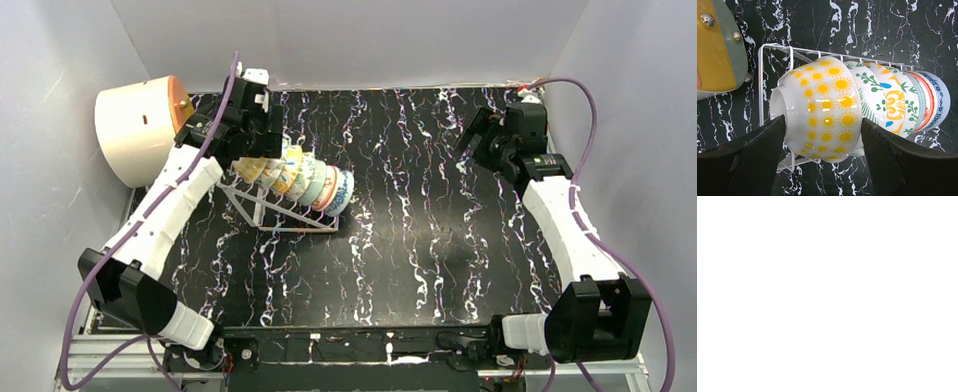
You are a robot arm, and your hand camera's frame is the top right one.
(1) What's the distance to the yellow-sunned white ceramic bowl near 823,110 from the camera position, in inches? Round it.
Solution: 5
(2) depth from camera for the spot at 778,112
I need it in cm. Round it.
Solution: 16
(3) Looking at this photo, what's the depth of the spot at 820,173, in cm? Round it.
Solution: 40
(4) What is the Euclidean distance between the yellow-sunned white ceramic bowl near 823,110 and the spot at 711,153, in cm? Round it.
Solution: 9
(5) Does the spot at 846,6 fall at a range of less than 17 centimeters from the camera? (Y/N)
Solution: N
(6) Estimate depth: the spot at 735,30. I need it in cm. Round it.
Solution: 35
